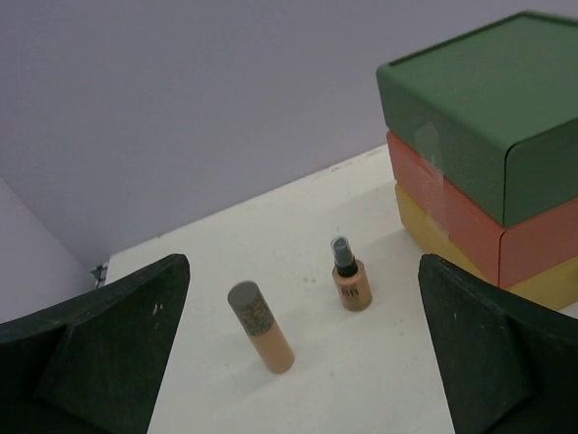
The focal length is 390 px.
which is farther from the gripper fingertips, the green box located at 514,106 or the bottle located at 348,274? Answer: bottle
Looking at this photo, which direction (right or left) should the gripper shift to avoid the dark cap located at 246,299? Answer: right
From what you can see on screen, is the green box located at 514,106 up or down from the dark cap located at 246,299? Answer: up
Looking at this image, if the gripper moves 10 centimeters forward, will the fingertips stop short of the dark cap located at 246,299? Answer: no
